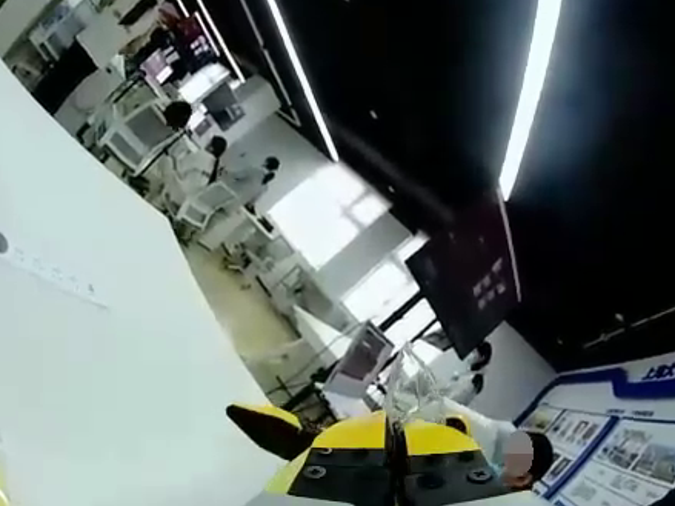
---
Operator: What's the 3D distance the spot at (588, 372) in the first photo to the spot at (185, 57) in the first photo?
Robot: About 5.44 m.
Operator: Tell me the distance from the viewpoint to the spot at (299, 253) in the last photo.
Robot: About 5.22 m.
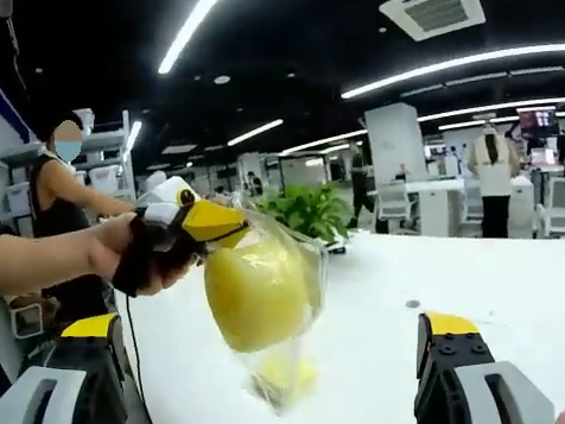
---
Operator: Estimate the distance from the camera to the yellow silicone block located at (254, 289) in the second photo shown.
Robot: About 0.15 m.
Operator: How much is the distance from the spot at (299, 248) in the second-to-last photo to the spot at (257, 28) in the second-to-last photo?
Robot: About 3.92 m.
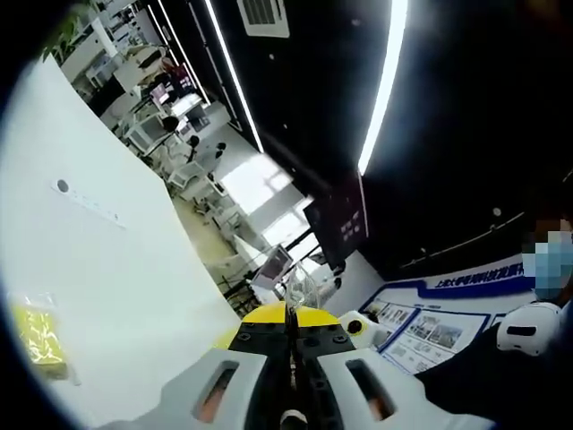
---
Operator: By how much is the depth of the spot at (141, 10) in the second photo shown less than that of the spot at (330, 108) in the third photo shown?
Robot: 1.06 m.
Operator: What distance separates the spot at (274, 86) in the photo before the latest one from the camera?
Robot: About 3.76 m.
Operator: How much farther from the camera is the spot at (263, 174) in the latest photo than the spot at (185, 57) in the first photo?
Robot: 3.05 m.
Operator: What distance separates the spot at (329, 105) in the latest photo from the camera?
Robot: About 2.46 m.
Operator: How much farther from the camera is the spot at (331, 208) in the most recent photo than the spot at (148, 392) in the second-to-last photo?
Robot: 0.54 m.
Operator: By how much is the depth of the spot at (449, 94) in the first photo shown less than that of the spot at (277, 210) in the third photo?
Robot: 2.63 m.
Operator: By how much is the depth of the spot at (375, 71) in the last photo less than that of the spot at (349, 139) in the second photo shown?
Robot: 4.07 m.
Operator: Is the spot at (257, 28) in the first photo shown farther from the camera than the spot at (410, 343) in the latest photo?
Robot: Yes.
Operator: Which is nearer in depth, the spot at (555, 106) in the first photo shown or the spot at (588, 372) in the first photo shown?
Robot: The spot at (555, 106) in the first photo shown.
